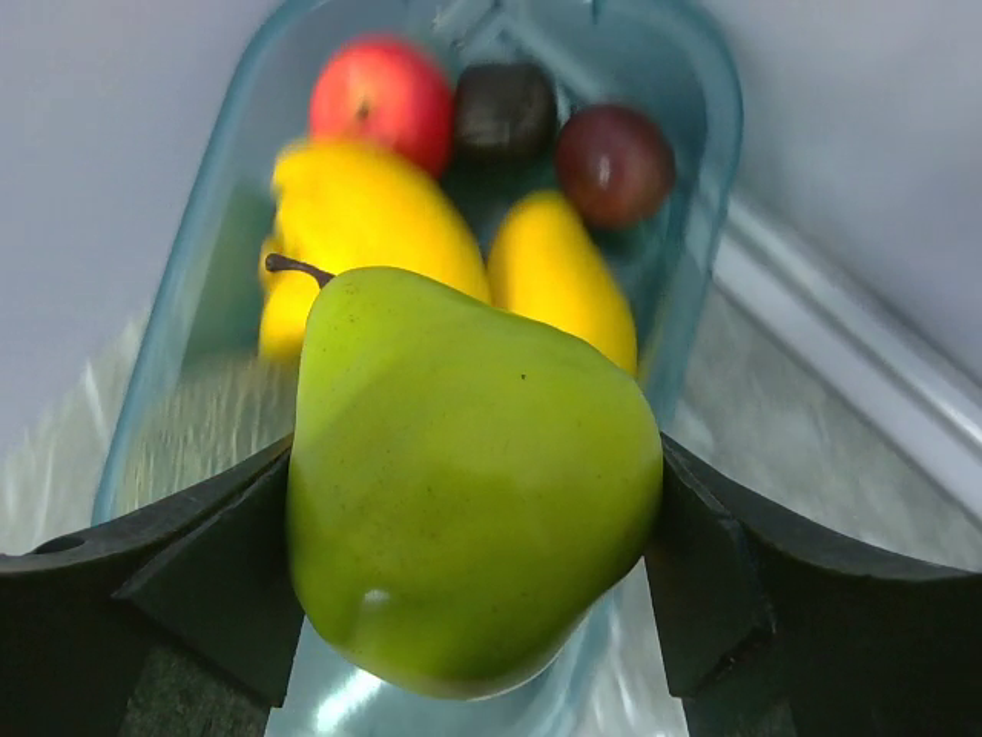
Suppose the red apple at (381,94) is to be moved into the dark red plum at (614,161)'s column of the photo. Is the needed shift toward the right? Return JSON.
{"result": "yes"}
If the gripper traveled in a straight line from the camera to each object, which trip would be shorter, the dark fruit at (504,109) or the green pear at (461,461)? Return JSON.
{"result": "the green pear"}
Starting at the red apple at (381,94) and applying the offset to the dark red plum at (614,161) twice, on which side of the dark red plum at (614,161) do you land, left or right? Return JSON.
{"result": "right"}
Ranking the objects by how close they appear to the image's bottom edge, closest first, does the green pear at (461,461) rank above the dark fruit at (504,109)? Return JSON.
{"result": "yes"}
